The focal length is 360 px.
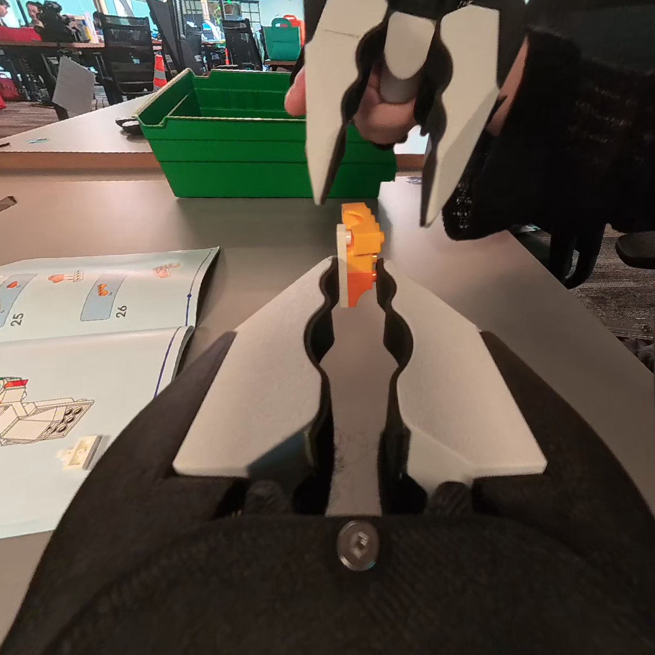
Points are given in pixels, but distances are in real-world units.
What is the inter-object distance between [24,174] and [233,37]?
161.21 inches

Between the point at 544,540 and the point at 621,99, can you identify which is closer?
the point at 544,540

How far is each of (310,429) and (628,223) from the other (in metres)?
0.325

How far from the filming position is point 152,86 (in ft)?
12.409

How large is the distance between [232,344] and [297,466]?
0.037 m

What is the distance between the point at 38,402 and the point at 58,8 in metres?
4.710

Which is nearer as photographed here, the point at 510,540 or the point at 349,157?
the point at 510,540

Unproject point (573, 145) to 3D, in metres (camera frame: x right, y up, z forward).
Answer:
(0.175, 0.129, 0.230)

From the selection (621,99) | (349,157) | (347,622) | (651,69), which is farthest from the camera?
(651,69)

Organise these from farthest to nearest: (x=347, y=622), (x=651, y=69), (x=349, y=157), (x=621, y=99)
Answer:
(x=651, y=69), (x=349, y=157), (x=621, y=99), (x=347, y=622)

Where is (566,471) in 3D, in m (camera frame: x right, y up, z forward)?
(0.042, -0.025, 0.062)

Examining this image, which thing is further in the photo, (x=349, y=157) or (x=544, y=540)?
(x=349, y=157)

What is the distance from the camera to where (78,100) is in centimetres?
351.7

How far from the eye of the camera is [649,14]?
1.744 ft

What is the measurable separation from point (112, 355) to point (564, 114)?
1.101 ft

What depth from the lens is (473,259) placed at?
13.22 inches

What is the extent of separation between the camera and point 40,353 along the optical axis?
0.243 meters

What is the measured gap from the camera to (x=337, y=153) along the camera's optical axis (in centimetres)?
13.2

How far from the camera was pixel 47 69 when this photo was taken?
346.3 centimetres

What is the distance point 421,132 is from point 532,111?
0.086 meters

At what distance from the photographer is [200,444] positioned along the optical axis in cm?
7.2

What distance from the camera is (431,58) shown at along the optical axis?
146 mm

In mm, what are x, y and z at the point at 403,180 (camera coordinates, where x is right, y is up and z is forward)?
(119, 224, 523)
